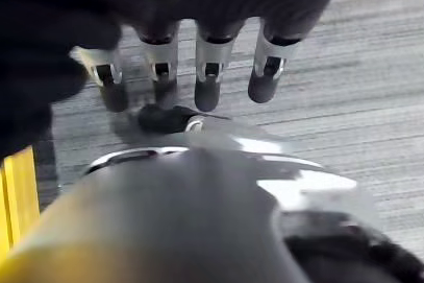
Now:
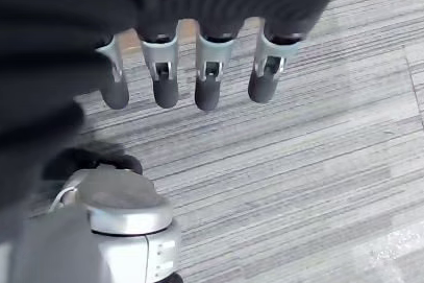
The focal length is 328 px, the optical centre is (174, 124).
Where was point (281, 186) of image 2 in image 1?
[365, 156]
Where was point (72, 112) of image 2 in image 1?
on the gripper
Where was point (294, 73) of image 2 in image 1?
[391, 44]
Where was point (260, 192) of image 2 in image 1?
[341, 158]
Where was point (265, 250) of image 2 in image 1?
hidden
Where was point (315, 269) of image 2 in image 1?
hidden
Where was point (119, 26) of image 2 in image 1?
on the gripper
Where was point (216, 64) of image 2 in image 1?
on the gripper
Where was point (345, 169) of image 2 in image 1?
out of view
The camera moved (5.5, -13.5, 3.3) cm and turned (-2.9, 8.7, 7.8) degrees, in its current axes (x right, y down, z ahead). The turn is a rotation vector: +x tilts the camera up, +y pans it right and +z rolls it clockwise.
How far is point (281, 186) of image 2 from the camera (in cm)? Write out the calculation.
Match in image 1: (365, 156)
Lens distortion: small
Corrected for the turn = (365, 156) rotated by (2.9, -8.7, -7.8) degrees = (304, 117)
Parallax in y = 117 − 186 = -69 px
Pixels from centre = 117 − 124 = -7 px
Depth = (focal length × move down − pixels from centre × move ahead) ÷ parallax = (328 × (-13.5) − (-7) × 3.3) ÷ (-69) = (-4428 − (-23.1)) ÷ (-69) = -4404.9 ÷ (-69) = 63.8 cm
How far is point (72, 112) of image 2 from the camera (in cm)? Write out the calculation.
Match in image 1: it moves with the camera, so can't triangulate
Estimated depth ≈ 7.8 cm
